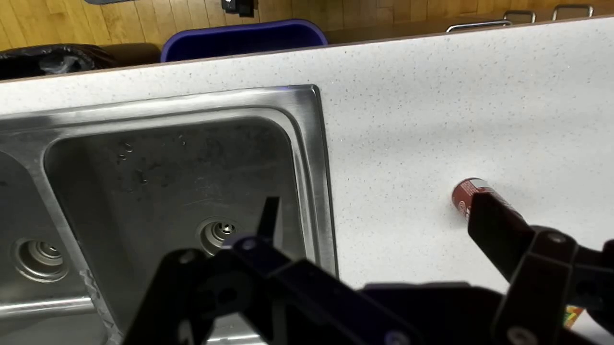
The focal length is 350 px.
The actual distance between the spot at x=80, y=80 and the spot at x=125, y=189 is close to 249 millimetres.
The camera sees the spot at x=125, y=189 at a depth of 642 millimetres.
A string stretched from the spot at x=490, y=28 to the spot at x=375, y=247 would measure 347 millimetres.
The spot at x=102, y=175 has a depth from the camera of 614 millimetres.
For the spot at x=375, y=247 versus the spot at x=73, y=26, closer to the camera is the spot at x=375, y=247.
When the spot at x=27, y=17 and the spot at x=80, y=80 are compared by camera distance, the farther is the spot at x=27, y=17.
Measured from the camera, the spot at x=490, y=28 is 446 millimetres away.
